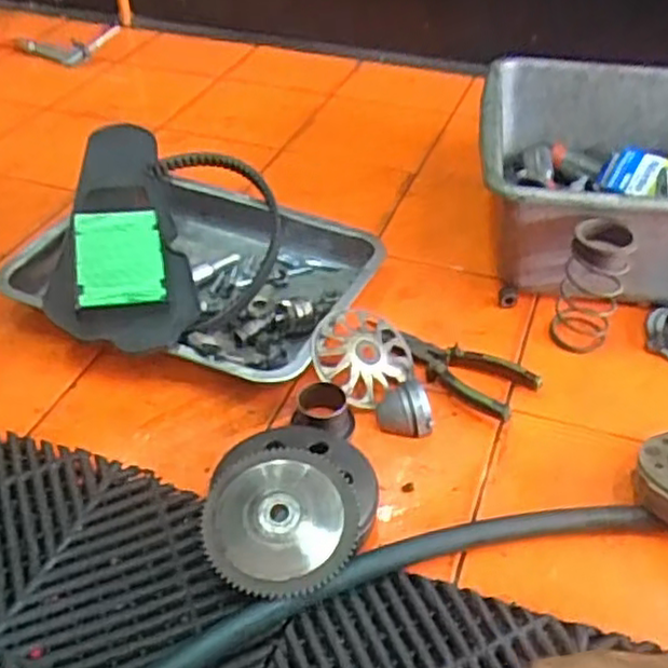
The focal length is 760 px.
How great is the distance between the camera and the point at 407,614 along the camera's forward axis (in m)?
0.553

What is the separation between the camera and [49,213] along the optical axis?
1.019 m

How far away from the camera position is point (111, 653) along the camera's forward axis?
535mm

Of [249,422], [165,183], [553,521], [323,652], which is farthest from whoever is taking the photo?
[165,183]

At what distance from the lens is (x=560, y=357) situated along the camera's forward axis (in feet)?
2.465

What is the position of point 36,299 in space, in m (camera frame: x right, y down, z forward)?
(-0.296, -0.034, 0.763)

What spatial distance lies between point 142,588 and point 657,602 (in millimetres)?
392

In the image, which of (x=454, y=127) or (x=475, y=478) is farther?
(x=454, y=127)

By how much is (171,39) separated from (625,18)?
71.8cm

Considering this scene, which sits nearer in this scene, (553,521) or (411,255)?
(553,521)

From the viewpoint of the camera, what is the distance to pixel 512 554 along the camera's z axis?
0.585m

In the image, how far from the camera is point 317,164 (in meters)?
1.022

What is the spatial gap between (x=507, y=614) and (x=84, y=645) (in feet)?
1.005

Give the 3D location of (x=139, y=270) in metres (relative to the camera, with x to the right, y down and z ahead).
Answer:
(-0.185, -0.061, 0.733)

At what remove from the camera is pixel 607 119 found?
0.948 m

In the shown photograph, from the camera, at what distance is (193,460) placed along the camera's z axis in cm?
66.2

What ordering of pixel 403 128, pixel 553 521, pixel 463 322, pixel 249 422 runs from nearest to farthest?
pixel 553 521
pixel 249 422
pixel 463 322
pixel 403 128

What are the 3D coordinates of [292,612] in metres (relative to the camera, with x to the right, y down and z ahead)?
(-0.030, 0.201, 0.541)

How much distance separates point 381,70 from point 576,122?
417mm

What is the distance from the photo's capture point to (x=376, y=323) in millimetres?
757

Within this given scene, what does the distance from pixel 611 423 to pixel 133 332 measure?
0.458 metres

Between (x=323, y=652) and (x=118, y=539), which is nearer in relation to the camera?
(x=323, y=652)

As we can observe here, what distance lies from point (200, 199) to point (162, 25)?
585 millimetres
